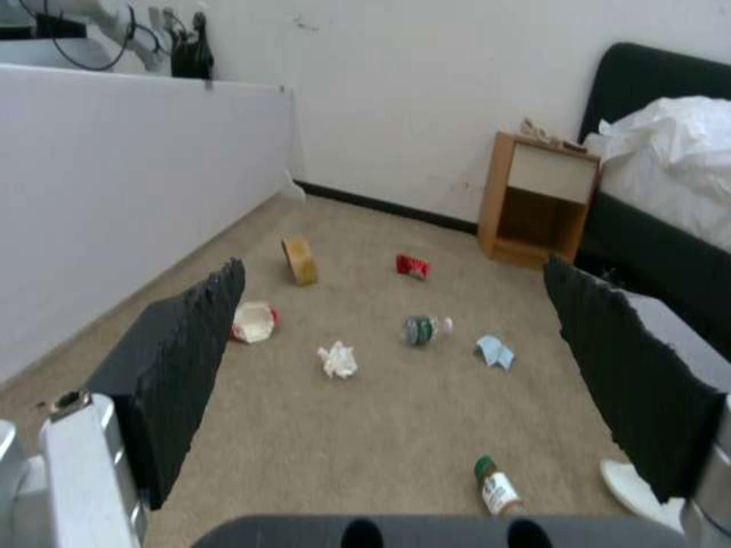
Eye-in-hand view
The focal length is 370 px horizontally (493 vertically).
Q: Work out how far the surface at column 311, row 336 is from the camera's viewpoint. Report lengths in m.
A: 0.98
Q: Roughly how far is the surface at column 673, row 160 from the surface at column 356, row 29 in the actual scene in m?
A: 1.40
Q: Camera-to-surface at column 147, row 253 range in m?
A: 0.96
